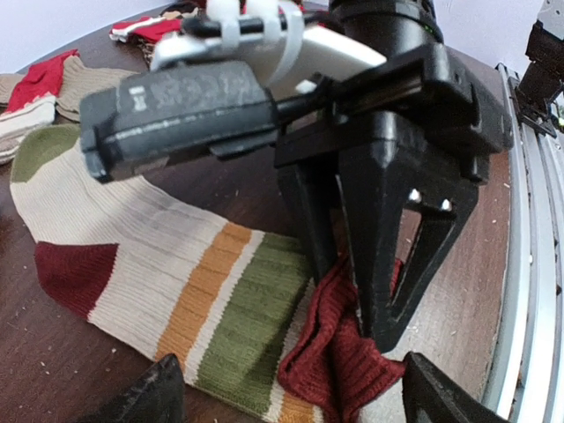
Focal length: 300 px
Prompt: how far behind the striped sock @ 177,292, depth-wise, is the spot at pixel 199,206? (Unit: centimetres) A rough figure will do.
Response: Roughly 4 cm.

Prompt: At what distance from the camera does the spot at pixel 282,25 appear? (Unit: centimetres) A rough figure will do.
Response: Roughly 7 cm.

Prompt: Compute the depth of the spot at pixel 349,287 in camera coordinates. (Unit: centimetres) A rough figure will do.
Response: Roughly 12 cm.

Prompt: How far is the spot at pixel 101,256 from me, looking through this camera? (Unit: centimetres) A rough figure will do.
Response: Roughly 13 cm.

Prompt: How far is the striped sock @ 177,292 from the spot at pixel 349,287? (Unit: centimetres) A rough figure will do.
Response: Roughly 8 cm.

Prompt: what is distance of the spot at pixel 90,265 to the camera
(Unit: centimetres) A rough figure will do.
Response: Roughly 12 cm.

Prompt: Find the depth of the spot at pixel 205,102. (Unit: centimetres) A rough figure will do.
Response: Roughly 7 cm.

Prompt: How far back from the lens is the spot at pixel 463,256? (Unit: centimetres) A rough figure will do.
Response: Roughly 17 cm.

